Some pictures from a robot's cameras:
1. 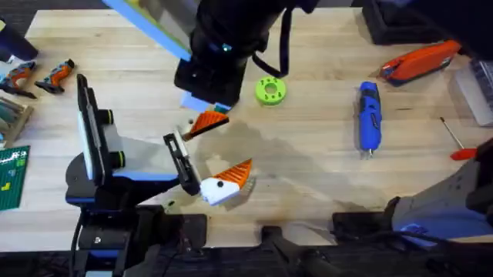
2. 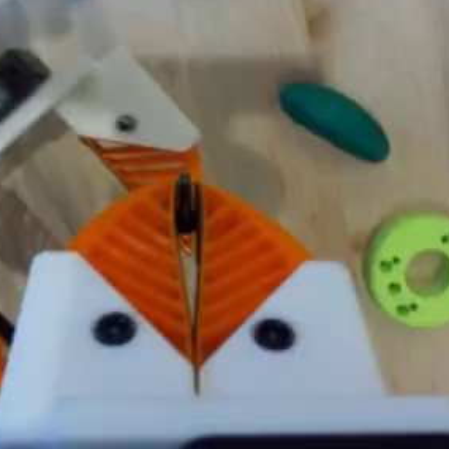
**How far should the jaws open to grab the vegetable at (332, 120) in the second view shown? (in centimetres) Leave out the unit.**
3.5

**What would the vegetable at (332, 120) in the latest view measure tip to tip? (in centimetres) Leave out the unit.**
9.2

